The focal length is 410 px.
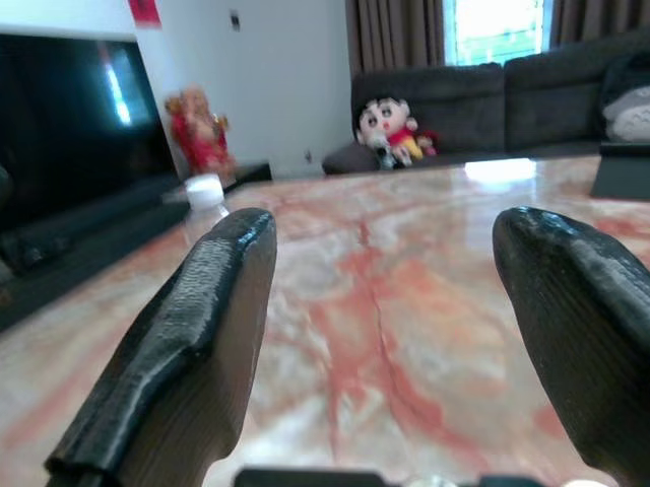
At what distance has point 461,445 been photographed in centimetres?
22.9

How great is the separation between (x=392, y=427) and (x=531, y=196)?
1.498ft

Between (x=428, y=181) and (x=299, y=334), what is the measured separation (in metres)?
0.480

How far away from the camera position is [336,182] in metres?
0.848

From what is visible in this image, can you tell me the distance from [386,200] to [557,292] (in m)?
0.610

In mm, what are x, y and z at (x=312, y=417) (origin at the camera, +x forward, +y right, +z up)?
(267, -5, -116)

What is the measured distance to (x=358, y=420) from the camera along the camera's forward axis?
10.16 inches

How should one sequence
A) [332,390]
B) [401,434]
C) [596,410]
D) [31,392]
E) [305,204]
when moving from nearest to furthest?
1. [596,410]
2. [401,434]
3. [332,390]
4. [31,392]
5. [305,204]

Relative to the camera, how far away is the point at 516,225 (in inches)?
3.46

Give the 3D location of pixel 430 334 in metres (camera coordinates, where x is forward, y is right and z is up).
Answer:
(0.326, 0.087, -0.076)

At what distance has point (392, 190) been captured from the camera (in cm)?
72.6

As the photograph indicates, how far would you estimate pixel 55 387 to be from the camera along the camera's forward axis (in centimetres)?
34.9

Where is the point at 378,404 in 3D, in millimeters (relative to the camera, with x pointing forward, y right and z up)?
(268, 37, -108)

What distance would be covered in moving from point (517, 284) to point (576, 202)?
53.9cm

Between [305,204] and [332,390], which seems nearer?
[332,390]

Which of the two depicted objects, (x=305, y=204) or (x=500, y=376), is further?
(x=305, y=204)

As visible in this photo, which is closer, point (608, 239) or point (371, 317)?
point (608, 239)

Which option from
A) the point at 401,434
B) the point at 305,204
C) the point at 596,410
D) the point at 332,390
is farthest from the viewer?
the point at 305,204

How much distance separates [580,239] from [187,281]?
0.067 metres

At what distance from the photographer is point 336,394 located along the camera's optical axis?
28.3 cm

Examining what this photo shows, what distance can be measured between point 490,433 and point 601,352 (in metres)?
0.203

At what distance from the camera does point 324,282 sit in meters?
0.440

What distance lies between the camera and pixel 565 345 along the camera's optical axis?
71 millimetres
